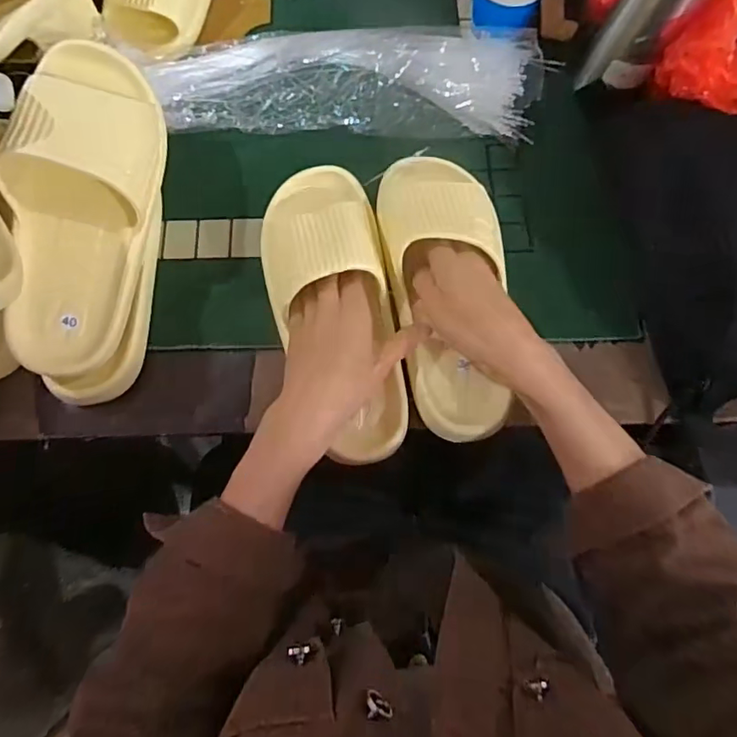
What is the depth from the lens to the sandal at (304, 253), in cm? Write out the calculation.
Edges: (308, 168), (360, 464)
True size across the line of sight: about 24.5 cm
Size in the image = sqrt((360 - 308)^2 + (464 - 168)^2) = 301 px
Focal length: about 530 px
Depth = focal length * true size / size in the image = 530 * 24.5 / 301 = 43.1 cm
